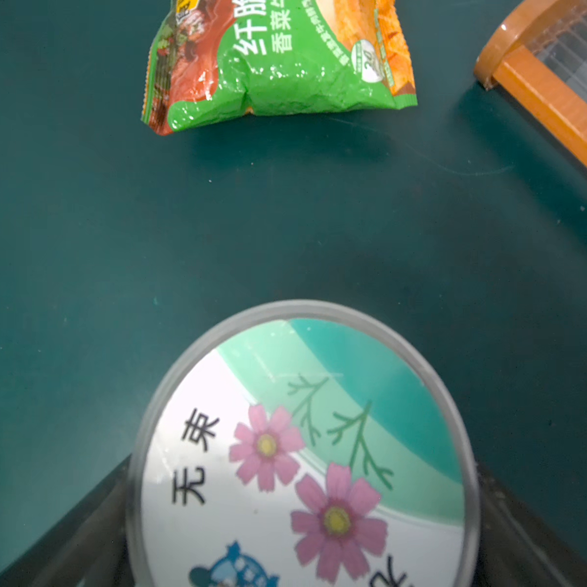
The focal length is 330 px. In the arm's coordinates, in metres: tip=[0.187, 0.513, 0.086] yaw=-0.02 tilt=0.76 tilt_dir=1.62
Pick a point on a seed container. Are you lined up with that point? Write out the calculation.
Seed container: pixel (301, 431)
Going straight down, the gripper lands at: (295, 472)
Gap right in the image ≈ 0.003 m
Gap up in the image ≈ 0.013 m
Image right, in the arm's axes = (cos(yaw), sin(yaw)) = (cos(-0.02), sin(-0.02)) = (1.000, -0.020)
Image up, in the arm's axes = (-sin(yaw), cos(yaw)) = (0.020, 1.000)
Move = gap right × image right + gap up × image up = 0.003 × (1.000, -0.020) + 0.013 × (0.020, 1.000) = (0.003, 0.013) m
Target = tip + move = (0.187, 0.513) + (0.003, 0.013) = (0.190, 0.526) m
Length of the move = √(0.003² + 0.013²) = 0.013 m
Lined up (within 0.02 m)? 0.013 < 0.02, so yes
